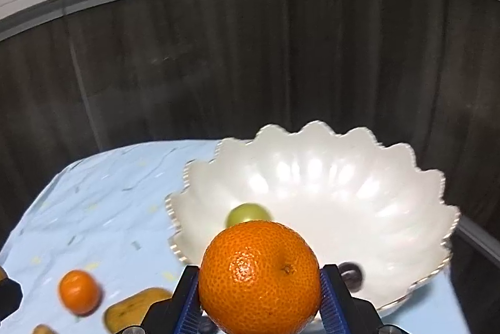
- How wide is the mandarin, so I know how far to open the claw (inches)? Answer in JSON.
- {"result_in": 1.8}
- camera to the mandarin distance pls
In inches, please. Answer in JSON.
- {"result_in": 3.9}
